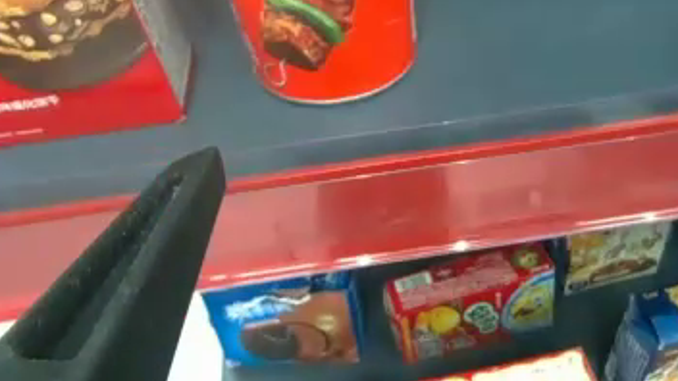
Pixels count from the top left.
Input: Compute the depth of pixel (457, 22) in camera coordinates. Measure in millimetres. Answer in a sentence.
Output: The distance between the lens and pixel (457, 22) is 256 millimeters.
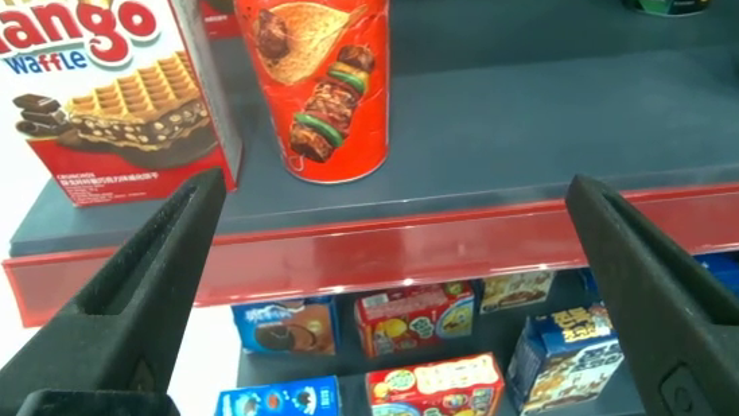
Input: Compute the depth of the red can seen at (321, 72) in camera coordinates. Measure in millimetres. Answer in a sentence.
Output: The distance between the lens and the red can seen at (321, 72) is 209 millimeters.
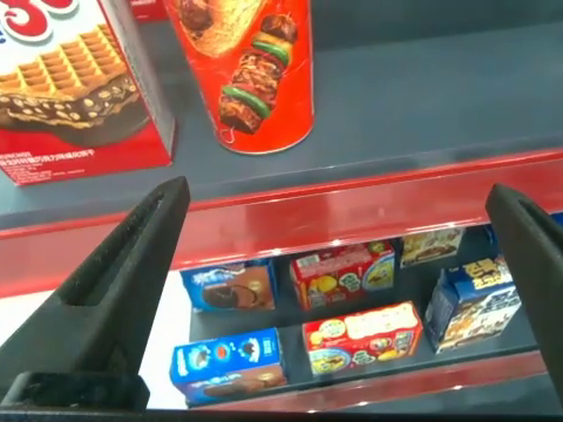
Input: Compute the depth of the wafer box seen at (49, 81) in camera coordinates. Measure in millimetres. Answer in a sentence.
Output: The distance between the lens and the wafer box seen at (49, 81) is 185 millimeters.
